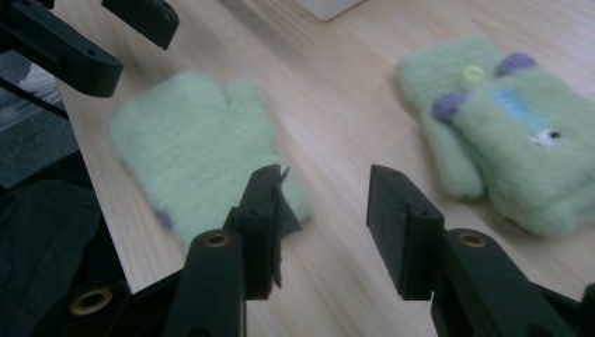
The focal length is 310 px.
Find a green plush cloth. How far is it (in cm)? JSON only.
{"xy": [192, 136], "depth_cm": 15.3}
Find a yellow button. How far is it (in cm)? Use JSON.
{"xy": [473, 73], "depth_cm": 15.8}
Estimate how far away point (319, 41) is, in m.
0.21
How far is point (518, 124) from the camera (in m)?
0.14
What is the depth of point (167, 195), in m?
0.14
